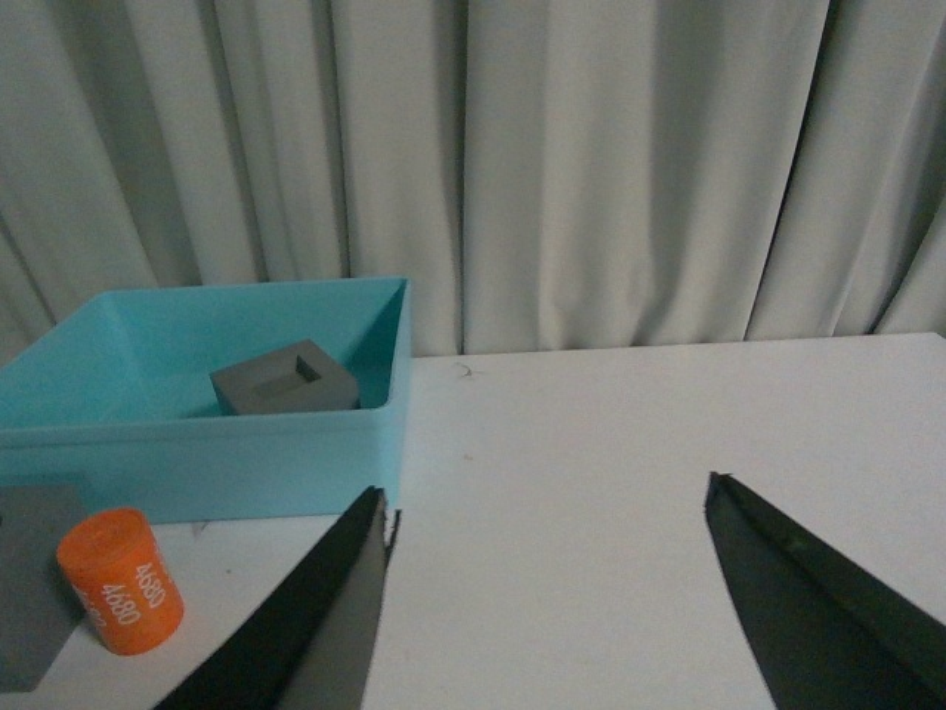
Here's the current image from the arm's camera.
the cylinder near (123, 582) length estimate (millimetres) = 92
